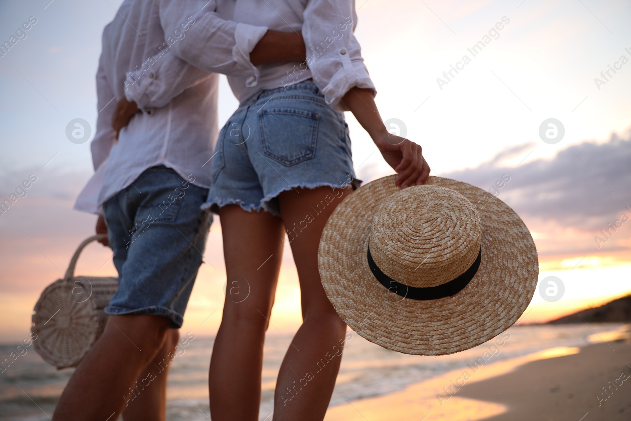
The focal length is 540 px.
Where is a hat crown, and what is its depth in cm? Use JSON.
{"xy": [424, 236], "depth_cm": 92.2}
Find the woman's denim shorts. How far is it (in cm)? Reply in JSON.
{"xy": [279, 149], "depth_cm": 98.0}
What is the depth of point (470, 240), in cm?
90.3
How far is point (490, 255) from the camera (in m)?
0.988
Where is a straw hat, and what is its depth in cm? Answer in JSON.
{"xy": [428, 264], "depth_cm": 90.5}
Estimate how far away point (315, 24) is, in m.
1.009
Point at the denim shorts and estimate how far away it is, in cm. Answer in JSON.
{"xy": [156, 243], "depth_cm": 114.2}
